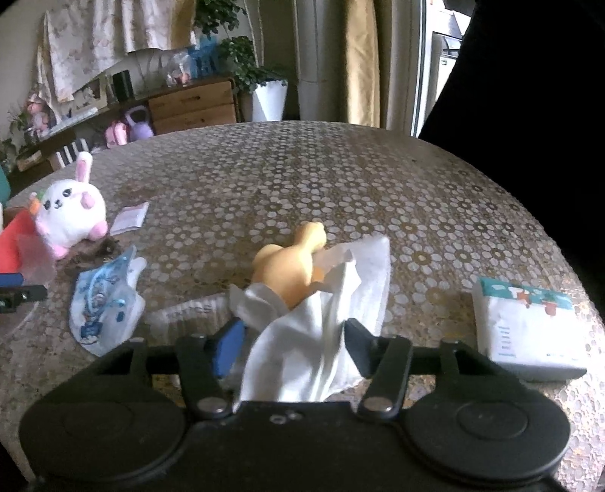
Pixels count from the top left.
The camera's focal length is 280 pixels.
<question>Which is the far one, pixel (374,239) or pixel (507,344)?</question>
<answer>Pixel (374,239).</answer>
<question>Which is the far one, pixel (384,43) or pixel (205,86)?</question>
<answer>Pixel (205,86).</answer>
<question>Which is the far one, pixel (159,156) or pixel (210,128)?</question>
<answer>Pixel (210,128).</answer>
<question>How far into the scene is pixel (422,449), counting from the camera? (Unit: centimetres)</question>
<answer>4.0 cm.</answer>
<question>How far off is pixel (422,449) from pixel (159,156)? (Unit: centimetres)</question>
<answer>58.0 cm.</answer>
